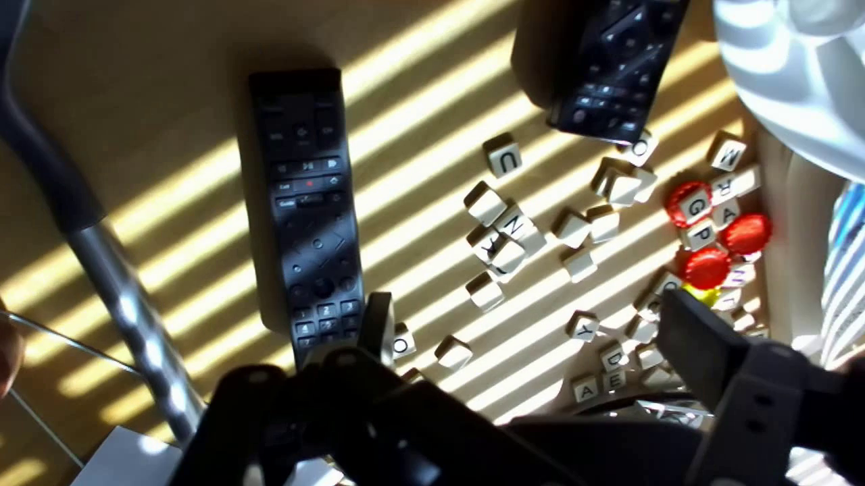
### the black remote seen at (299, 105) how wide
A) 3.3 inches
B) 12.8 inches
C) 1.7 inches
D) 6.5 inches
C

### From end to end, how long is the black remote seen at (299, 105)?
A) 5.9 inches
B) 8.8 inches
A

